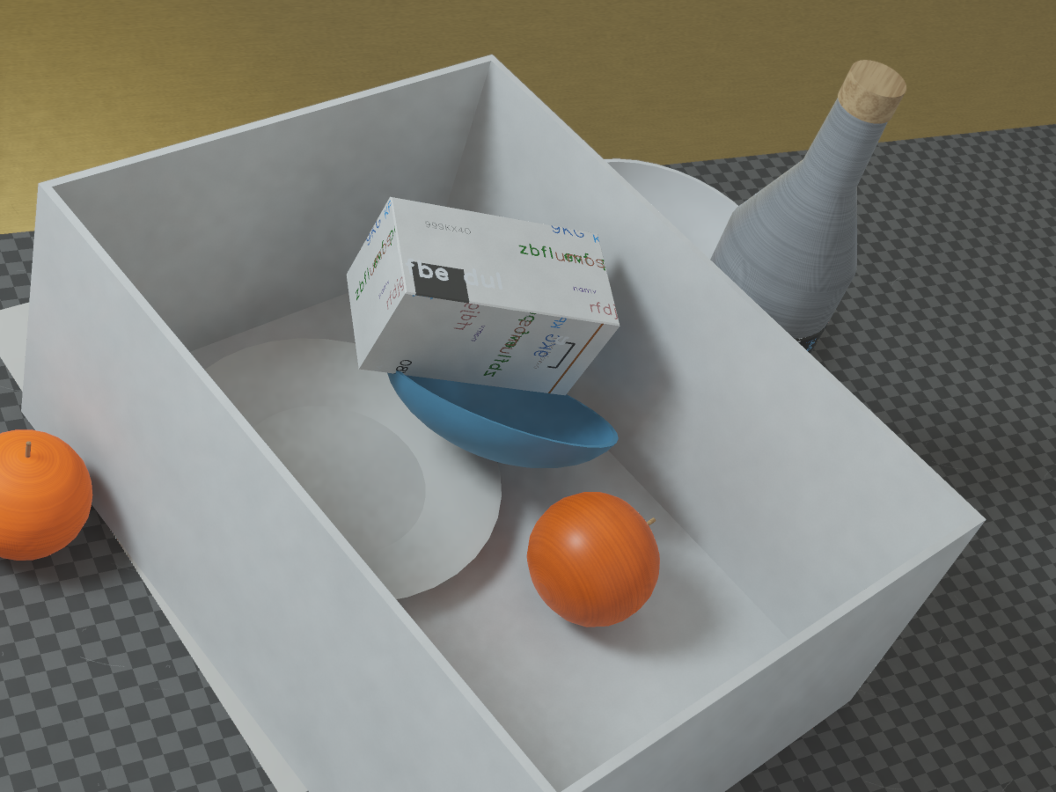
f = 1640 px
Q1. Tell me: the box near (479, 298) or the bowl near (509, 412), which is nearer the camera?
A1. the box

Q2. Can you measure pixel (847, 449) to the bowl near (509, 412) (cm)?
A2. 22.0 cm

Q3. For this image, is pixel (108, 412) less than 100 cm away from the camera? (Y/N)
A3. Y

